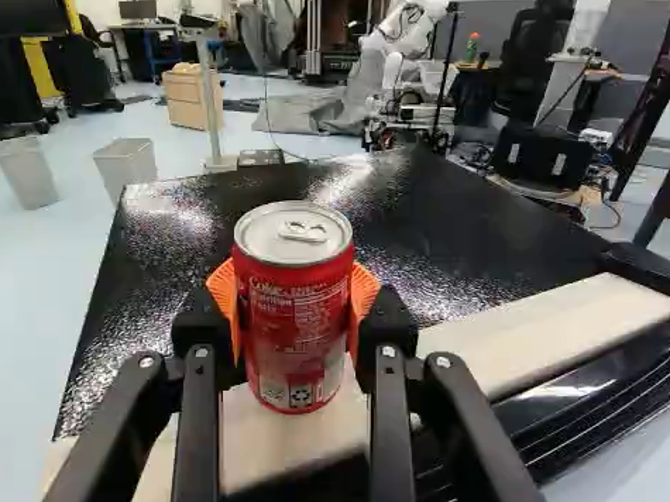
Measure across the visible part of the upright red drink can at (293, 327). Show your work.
Actual size: about 11.5 cm
Edges: (293, 202), (293, 413)
Apparent size = 413 - 202 = 211 px
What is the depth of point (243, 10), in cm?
730.6
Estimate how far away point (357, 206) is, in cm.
40.9
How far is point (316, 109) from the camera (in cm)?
367.2
